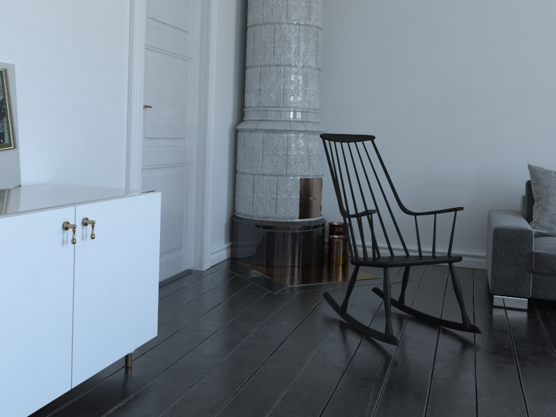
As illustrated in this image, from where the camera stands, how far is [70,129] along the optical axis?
2.85 metres

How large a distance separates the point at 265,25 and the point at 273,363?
2.75m

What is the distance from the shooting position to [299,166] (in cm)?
464

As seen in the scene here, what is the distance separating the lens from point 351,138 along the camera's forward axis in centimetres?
372

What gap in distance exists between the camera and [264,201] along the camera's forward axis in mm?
4663

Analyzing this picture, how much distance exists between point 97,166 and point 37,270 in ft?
4.30

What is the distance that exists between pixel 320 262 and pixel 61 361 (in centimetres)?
304

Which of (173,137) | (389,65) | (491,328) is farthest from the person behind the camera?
(389,65)

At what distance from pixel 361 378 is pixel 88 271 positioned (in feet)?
3.97

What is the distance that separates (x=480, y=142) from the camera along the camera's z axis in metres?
4.82

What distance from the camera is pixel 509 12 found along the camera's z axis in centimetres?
465

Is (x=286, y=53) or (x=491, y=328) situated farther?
(x=286, y=53)

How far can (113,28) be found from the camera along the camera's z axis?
3.12 metres

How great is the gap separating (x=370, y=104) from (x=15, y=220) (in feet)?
12.2

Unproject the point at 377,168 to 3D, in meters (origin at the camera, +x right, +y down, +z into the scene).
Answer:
(0.81, -0.33, 5.07)

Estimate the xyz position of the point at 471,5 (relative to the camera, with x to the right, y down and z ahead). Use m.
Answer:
(1.49, -1.56, 4.72)

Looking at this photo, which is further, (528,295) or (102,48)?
(528,295)

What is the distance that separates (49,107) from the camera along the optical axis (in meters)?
2.69

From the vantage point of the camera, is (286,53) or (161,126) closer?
(161,126)

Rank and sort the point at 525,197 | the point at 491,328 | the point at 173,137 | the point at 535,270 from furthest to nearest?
the point at 525,197 → the point at 173,137 → the point at 535,270 → the point at 491,328

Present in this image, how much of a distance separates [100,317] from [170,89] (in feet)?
6.67

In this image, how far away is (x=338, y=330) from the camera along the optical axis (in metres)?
3.24

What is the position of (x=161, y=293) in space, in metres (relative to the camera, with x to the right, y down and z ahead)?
(-0.71, 0.51, 3.79)
